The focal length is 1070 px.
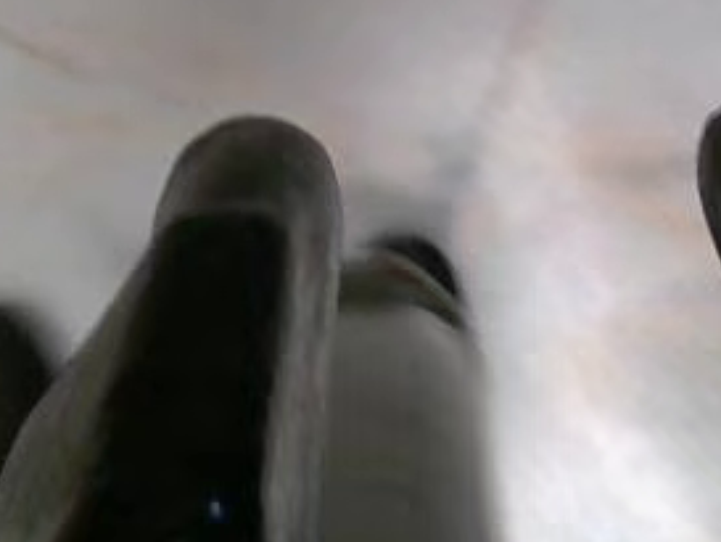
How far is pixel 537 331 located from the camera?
62.1cm

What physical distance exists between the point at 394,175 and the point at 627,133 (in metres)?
0.137

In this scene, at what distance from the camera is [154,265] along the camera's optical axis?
0.240 ft

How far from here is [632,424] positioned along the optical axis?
2.038 ft

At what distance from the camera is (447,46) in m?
0.609

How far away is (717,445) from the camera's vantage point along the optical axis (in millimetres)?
618

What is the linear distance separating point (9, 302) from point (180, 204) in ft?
1.960

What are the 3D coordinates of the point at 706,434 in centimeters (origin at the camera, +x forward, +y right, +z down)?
(61.8, 19.8, 9.3)

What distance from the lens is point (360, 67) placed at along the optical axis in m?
0.614

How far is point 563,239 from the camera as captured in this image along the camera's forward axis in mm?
615

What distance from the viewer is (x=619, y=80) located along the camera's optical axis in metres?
0.603

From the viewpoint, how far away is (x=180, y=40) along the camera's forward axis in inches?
24.52

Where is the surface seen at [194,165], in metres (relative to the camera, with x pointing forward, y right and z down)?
(0.093, -0.014, -0.009)

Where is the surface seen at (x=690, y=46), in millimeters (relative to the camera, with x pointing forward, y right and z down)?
(598, 191, -129)
